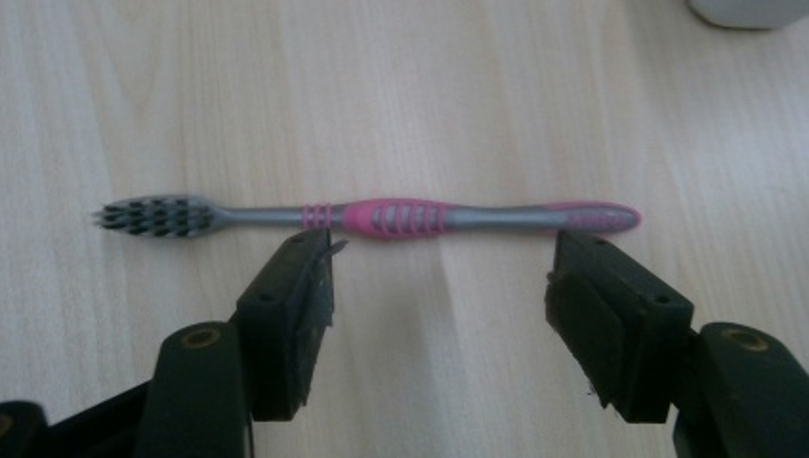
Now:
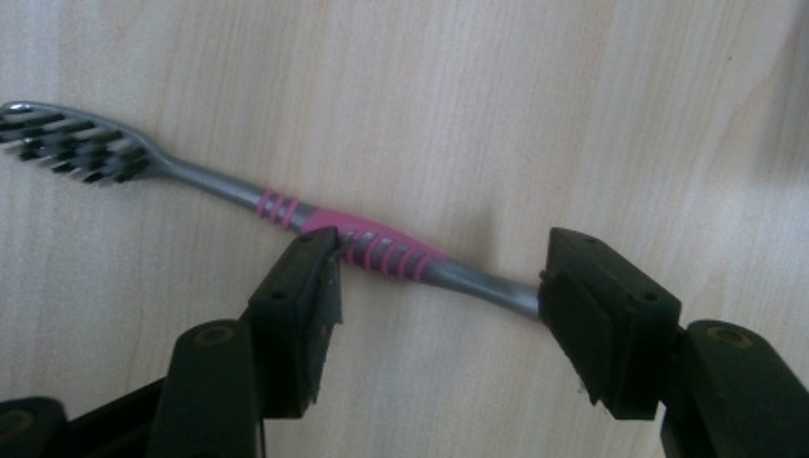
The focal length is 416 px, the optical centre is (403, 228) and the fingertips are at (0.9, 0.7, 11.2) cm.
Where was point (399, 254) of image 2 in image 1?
[422, 214]
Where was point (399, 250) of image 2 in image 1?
[421, 212]
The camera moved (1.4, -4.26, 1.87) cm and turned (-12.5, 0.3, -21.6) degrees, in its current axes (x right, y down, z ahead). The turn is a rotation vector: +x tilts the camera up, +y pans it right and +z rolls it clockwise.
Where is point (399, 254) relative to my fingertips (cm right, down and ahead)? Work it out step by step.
Same point in image 1: (422, 214)
Lens distortion: small
Corrected for the turn = (422, 214) rotated by (12.5, -0.3, 21.6) degrees = (442, 131)
Shift in y = 131 − 254 = -123 px
Pixels from centre = 131 − 228 = -97 px
Depth = (focal length × move down − pixels from centre × move ahead) / shift = (416 × (-4.26) − (-97) × 1.87) / (-123) = (-1772.16 − (-181.39)) / (-123) = -1590.77 / (-123) = 12.9 cm
Right of the camera = (x − centre x) × depth / focal length = (399 − 403) × 12.9 / 416 = -0.1 cm
Down from the camera = (y − centre y) × depth / focal length = (254 − 228) × 12.9 / 416 = 0.8 cm
From the fingertips = (right, down, depth) − fingertips = (-0.1, 0.8, 12.9) − (0.9, 0.7, 11.2) = (-1.0, 0.1, 1.7) cm
Between the fingers? no
